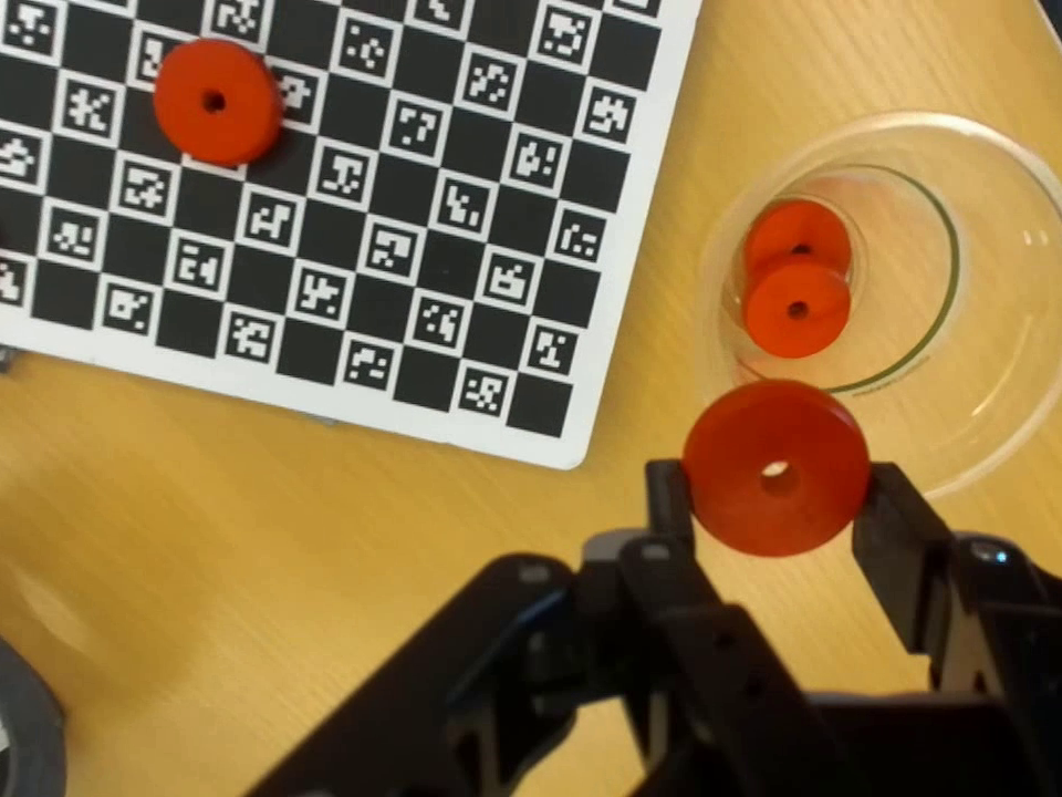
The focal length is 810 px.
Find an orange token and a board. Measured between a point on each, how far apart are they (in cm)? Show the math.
Orange token: at (778, 414), depth ≈ 15.4 cm
Board: at (547, 442), depth ≈ 28.8 cm
Gap in the image plane ≈ 5.8 cm
Depth gap = 28.8 - 15.4 = 13.4 cm
Straight-line distance = √(gap in the image plane² + depth gap²) = √(5.8² + 13.4²) = 14.6 cm
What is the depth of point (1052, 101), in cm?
28.6
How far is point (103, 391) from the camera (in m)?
0.297
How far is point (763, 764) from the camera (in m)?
0.075
